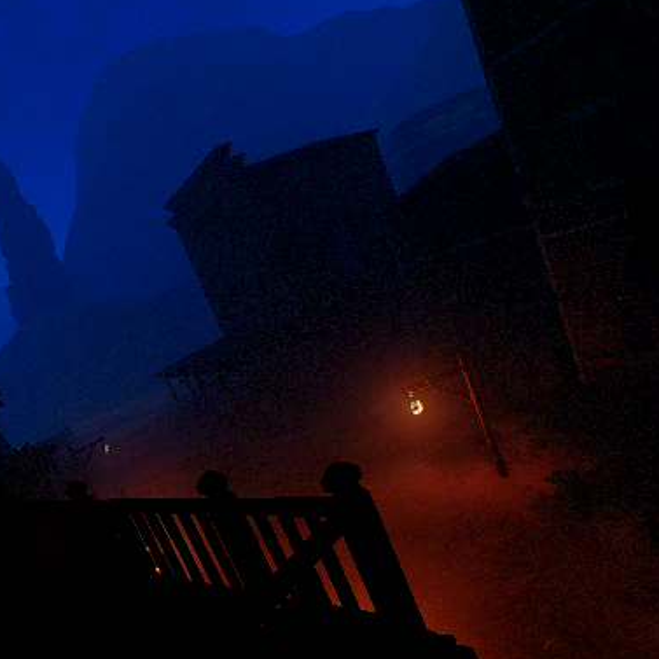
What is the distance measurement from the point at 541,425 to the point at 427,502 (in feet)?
12.8

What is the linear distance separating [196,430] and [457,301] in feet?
59.7

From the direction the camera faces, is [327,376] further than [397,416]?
Yes

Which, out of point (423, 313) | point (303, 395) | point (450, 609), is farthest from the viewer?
point (303, 395)

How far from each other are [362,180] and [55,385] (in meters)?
56.8

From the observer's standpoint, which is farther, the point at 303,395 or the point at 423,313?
the point at 303,395

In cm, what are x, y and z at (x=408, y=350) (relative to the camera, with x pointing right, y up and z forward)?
(408, -121, 3059)

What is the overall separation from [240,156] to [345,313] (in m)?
8.59

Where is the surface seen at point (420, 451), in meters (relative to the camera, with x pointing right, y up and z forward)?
(2.80, -3.86, 17.61)

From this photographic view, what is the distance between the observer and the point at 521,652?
8.65 m

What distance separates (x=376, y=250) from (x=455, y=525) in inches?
660

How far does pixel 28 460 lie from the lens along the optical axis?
61.8ft

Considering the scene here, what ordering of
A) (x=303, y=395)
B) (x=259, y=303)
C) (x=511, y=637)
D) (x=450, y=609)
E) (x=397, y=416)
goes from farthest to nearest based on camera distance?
(x=259, y=303)
(x=303, y=395)
(x=397, y=416)
(x=450, y=609)
(x=511, y=637)

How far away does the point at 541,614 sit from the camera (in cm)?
931

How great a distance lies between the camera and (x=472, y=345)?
20.9 meters

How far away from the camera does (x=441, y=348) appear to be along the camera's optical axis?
20945 mm

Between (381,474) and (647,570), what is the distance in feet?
27.1

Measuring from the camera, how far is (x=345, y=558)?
13.1 meters

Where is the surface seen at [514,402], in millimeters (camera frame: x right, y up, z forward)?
(5741, -2374, 18247)

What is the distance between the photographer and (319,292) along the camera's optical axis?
2787cm

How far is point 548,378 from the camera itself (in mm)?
16993

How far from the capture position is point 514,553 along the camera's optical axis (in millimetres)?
11142

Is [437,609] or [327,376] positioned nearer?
[437,609]
